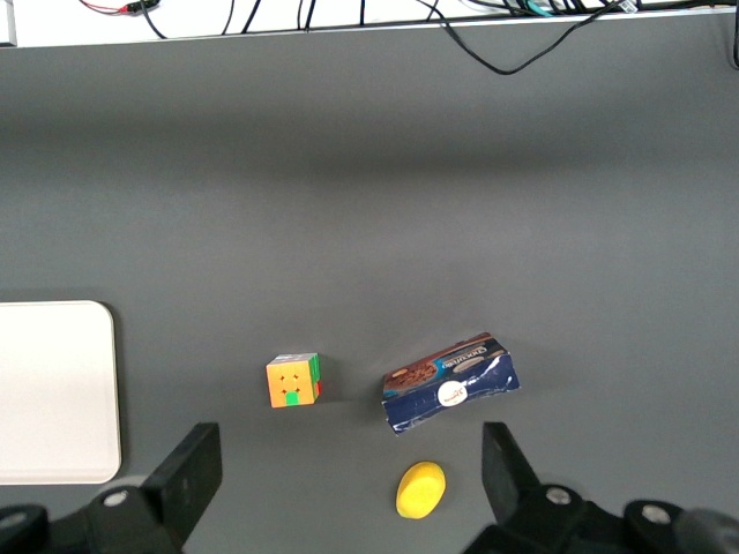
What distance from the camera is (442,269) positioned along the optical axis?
24.45 inches

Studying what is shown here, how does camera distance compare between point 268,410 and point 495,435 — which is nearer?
point 495,435

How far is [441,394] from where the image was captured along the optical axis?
1.709 ft

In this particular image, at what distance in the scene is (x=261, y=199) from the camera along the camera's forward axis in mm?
621

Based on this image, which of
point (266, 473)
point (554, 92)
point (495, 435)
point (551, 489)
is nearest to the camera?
point (551, 489)

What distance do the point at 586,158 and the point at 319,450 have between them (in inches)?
21.15

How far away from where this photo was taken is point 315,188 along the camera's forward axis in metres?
0.62

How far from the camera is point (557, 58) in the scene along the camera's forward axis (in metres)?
0.60

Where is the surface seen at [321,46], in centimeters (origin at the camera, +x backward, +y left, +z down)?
(-61.0, 7.3, -30.1)

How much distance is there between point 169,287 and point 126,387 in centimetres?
15.5

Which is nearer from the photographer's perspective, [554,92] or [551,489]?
[551,489]

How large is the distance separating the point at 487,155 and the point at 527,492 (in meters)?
0.56

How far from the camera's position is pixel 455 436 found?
2.085ft

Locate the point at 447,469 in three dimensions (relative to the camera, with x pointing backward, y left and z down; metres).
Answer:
(-0.638, -0.098, 0.272)

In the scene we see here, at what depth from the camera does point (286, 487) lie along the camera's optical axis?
0.65 meters

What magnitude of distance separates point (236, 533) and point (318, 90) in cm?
63.1

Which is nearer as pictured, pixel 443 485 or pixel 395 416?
pixel 395 416

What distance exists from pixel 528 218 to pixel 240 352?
432mm

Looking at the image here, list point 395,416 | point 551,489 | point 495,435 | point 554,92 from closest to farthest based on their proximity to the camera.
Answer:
1. point 551,489
2. point 495,435
3. point 395,416
4. point 554,92

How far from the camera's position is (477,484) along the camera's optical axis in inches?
25.85

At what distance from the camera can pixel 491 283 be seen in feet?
2.03

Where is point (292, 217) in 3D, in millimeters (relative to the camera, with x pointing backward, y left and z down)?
(-622, 114, -76)

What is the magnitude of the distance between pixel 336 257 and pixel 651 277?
42.4 centimetres
